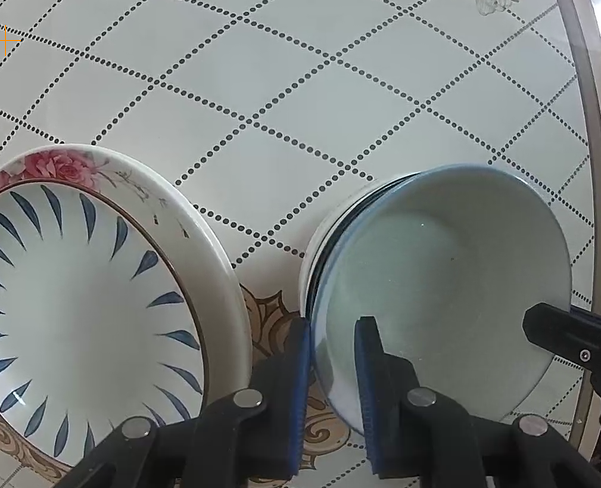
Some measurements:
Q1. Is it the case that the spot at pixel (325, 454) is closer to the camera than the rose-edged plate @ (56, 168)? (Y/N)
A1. N

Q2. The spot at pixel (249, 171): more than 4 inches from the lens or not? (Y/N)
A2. Y

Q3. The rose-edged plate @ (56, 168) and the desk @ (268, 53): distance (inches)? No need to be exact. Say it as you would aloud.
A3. five inches

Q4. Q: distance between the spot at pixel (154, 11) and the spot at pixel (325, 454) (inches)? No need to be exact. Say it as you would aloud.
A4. twelve inches

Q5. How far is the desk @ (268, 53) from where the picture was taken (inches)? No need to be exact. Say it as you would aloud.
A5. eight inches

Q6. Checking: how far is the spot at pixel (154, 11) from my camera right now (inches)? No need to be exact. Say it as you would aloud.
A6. seven inches

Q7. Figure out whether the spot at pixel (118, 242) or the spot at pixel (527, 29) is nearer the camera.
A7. the spot at pixel (118, 242)

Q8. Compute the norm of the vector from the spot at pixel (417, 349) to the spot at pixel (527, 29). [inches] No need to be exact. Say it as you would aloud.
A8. ten inches

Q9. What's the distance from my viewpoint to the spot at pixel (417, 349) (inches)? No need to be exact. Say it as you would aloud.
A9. seven inches

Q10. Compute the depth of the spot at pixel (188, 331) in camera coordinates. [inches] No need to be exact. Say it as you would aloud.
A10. seven inches

